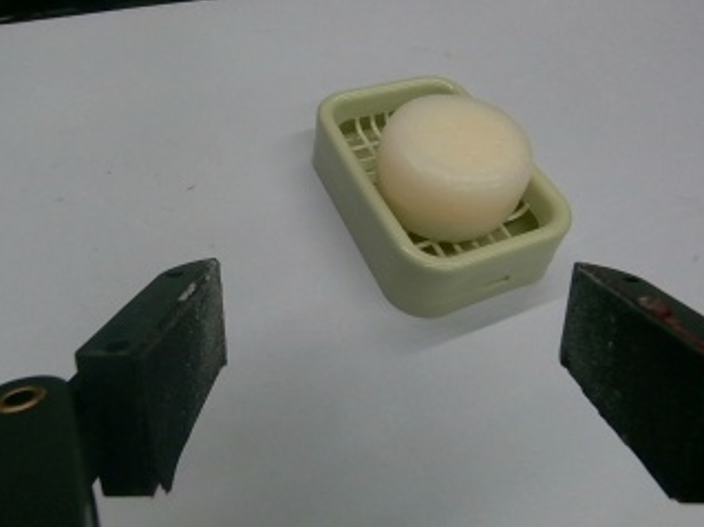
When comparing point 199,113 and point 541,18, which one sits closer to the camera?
point 199,113

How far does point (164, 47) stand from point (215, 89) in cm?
5.8

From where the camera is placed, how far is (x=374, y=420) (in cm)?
18.1

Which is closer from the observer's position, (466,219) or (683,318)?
(683,318)

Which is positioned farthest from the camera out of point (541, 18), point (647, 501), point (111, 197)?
point (541, 18)

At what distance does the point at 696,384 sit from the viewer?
0.220ft

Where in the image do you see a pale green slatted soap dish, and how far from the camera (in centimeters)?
(371, 234), 20.9 centimeters

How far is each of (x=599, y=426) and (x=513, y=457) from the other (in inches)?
1.53

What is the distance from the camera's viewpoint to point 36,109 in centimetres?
26.6

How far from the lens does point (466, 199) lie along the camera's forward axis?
0.629ft

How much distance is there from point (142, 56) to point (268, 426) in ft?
0.835

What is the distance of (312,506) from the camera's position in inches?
6.38

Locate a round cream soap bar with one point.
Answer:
(453, 166)

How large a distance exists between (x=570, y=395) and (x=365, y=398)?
0.083 m

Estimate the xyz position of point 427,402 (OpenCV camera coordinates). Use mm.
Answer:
(29, 54, 187)

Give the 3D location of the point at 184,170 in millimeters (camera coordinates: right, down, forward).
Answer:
(-87, -48, 248)

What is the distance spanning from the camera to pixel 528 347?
0.205m

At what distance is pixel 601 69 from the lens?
0.343 metres

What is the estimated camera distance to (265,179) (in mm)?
250
